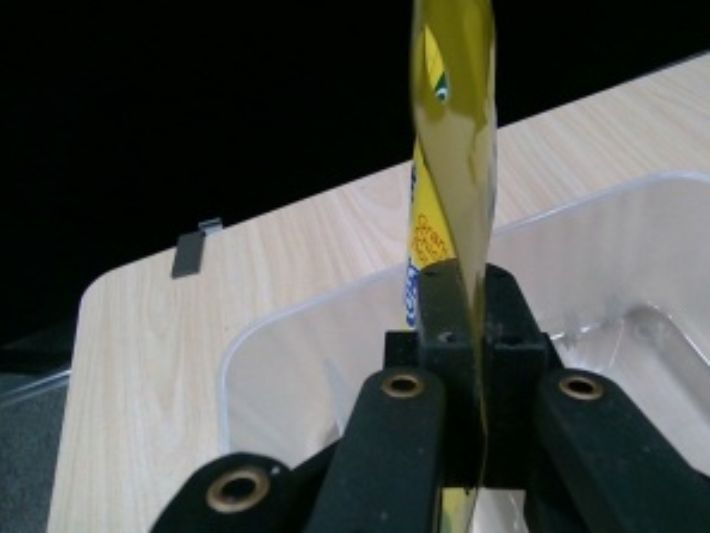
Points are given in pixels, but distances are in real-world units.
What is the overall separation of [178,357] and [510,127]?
0.308m

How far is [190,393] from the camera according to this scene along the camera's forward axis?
1.095 ft

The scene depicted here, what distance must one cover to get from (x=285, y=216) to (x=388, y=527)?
1.256ft

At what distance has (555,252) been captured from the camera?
24.5 centimetres

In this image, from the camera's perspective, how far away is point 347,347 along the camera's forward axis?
25.4cm

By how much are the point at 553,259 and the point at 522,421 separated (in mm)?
189

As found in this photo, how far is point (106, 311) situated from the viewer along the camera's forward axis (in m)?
0.400

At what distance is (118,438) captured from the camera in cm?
32.5

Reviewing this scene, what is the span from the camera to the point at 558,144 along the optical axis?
39.4 centimetres

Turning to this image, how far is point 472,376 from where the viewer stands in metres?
0.074

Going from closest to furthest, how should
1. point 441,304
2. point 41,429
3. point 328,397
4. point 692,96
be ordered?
point 441,304, point 328,397, point 692,96, point 41,429

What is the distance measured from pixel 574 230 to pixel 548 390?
7.52 inches

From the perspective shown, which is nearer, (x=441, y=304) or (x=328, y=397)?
(x=441, y=304)

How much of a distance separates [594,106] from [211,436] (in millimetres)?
379

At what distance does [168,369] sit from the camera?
0.350 metres

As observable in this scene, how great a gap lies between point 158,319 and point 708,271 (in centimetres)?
34.4

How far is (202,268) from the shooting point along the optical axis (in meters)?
0.405

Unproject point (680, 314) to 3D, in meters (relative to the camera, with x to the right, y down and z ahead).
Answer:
(0.178, 0.026, 0.268)

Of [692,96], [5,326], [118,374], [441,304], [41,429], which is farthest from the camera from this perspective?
[41,429]

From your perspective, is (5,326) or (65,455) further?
(5,326)

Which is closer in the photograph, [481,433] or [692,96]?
[481,433]

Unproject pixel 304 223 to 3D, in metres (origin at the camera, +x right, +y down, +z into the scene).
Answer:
(-0.038, -0.033, 0.409)

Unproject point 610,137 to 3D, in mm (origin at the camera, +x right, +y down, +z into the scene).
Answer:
(199, -101, 384)
